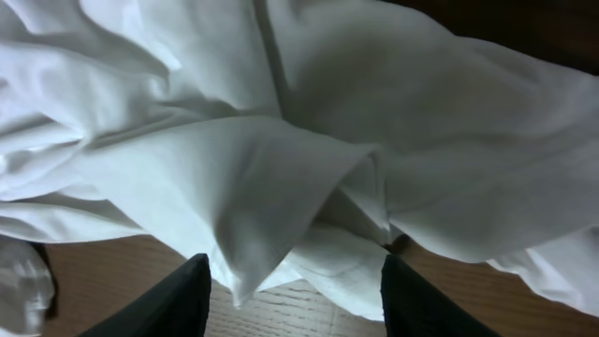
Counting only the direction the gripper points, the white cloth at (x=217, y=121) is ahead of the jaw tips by 2.5cm.
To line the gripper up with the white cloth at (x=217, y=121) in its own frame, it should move 2.6cm left and 4.3cm up.
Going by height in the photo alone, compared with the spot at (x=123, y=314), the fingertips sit higher.
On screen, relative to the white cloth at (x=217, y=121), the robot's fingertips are lower.
